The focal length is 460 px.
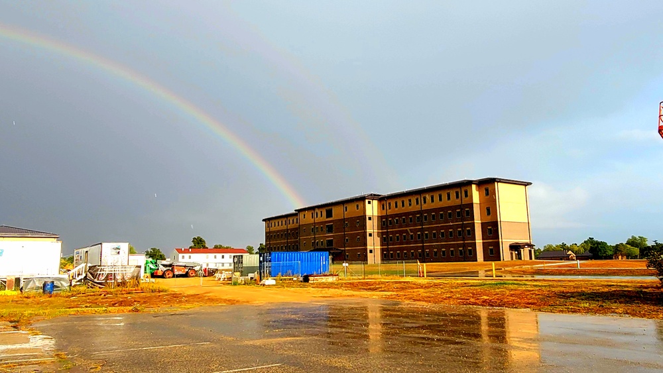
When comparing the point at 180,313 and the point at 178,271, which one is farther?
the point at 178,271

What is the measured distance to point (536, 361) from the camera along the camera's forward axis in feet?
30.8

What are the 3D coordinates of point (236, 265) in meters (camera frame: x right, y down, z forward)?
(-12.68, 10.51, 61.94)

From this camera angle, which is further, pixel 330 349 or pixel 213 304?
pixel 213 304

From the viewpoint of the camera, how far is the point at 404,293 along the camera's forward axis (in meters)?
29.9

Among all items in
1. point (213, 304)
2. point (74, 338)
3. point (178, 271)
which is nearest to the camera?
point (74, 338)

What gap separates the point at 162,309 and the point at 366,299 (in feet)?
35.2

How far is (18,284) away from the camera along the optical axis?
1430 inches

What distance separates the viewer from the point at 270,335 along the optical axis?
530 inches

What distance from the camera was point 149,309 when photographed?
22656mm

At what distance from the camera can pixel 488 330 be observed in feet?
44.8

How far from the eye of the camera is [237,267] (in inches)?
2424

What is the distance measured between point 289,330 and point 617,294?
18.0 meters

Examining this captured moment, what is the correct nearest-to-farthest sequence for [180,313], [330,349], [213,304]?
[330,349]
[180,313]
[213,304]

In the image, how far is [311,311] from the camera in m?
20.2

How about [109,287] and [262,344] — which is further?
[109,287]

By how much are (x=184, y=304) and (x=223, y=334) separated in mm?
12269

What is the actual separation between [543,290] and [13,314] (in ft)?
89.6

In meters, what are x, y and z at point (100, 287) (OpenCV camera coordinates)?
(-19.53, 8.52, 39.28)

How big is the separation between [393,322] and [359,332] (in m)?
2.61

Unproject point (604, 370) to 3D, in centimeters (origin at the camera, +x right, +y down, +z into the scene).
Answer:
(504, 340, 859)

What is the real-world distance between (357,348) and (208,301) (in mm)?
17818

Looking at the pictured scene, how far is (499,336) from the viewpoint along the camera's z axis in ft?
41.1
